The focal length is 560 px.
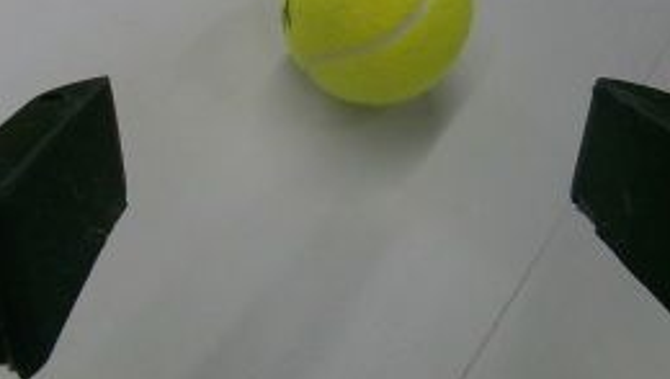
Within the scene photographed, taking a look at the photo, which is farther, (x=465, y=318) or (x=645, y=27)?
(x=645, y=27)

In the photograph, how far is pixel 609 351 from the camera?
180 millimetres

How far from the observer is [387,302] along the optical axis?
0.581 feet

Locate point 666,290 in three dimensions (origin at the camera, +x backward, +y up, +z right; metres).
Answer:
(-0.083, -0.014, 0.048)

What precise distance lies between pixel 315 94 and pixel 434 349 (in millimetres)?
102

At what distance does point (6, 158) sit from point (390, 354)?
0.126 meters

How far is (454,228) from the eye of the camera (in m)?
0.194

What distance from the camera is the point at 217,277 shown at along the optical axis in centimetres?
17.4

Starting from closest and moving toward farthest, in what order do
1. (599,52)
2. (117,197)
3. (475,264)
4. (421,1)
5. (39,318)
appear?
(39,318), (117,197), (421,1), (475,264), (599,52)

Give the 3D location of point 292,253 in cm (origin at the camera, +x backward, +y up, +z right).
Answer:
(-18.1, -2.0, -1.4)

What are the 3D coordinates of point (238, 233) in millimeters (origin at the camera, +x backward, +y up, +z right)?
(-182, -14, -32)

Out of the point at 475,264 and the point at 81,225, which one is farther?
the point at 475,264

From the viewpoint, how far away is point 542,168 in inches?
8.36

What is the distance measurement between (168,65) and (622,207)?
0.173 meters

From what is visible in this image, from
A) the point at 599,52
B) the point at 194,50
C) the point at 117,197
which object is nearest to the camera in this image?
the point at 117,197

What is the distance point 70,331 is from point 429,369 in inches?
4.11

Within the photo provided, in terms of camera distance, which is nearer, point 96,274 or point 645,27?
point 96,274

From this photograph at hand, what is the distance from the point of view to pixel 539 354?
176 millimetres

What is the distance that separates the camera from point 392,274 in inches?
7.18

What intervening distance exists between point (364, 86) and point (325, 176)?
35 millimetres

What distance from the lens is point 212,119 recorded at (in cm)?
20.3

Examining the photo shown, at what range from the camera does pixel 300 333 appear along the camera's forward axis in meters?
0.169

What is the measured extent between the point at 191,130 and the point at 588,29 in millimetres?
185
